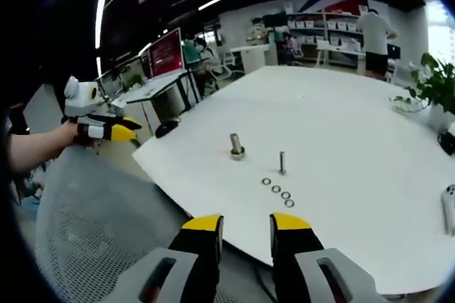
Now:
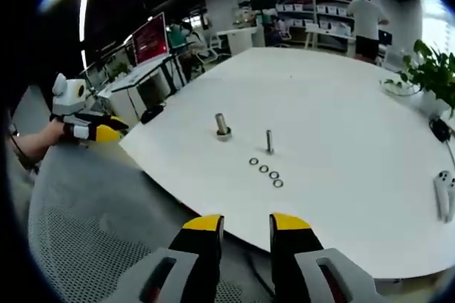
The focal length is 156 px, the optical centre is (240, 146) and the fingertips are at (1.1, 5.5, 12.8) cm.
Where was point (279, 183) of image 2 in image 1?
[290, 203]
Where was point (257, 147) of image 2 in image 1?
[270, 168]
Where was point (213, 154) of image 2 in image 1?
[227, 173]
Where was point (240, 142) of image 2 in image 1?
[253, 162]
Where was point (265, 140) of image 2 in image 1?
[278, 161]
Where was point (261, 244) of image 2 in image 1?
[268, 260]
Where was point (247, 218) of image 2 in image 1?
[257, 238]
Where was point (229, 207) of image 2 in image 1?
[240, 225]
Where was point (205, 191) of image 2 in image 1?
[217, 208]
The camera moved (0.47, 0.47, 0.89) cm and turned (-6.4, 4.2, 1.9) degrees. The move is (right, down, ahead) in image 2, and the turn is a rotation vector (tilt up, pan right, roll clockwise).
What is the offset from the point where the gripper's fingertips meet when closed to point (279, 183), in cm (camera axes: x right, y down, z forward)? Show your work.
Match in image 1: (290, 203)
Lens distortion: small
Corrected for the turn = (290, 203) rotated by (6.4, -4.2, -1.9) degrees = (278, 182)
Disparity in x = 278 - 279 = -1 px, too small to triangulate
Depth ≈ 27.2 cm
Right of the camera ≈ 7.2 cm
Down from the camera ≈ 6.8 cm
From the fingertips = (right, down, depth) - fingertips = (7.2, 6.8, 27.2) - (1.1, 5.5, 12.8) = (6.1, 1.3, 14.4) cm
Between the fingers? no
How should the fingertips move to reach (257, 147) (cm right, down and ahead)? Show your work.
Match in image 1: (270, 168)
Lens distortion: small
Corrected for the turn = (270, 168) rotated by (6.4, -4.2, -1.9) degrees = (258, 149)
Disparity in y = 149 - 147 = 2 px, too small to triangulate
Depth ≈ 34.2 cm
Right of the camera ≈ 3.9 cm
Down from the camera ≈ 0.3 cm
From the fingertips = (right, down, depth) - fingertips = (3.9, 0.3, 34.2) - (1.1, 5.5, 12.8) = (2.8, -5.2, 21.4) cm
Between the fingers? no
